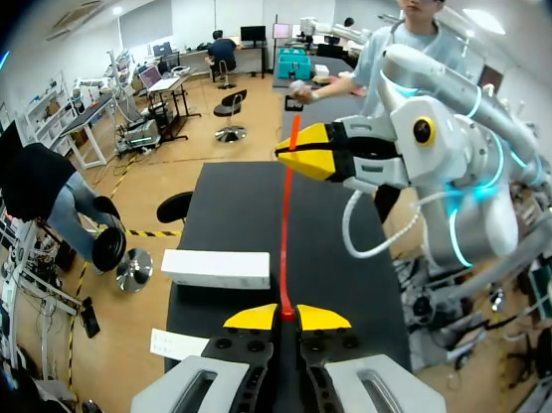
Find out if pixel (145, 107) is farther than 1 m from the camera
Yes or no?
Yes

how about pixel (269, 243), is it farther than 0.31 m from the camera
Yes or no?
Yes

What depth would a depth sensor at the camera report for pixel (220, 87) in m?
3.54

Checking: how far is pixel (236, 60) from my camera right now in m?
3.70

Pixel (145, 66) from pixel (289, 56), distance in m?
3.86

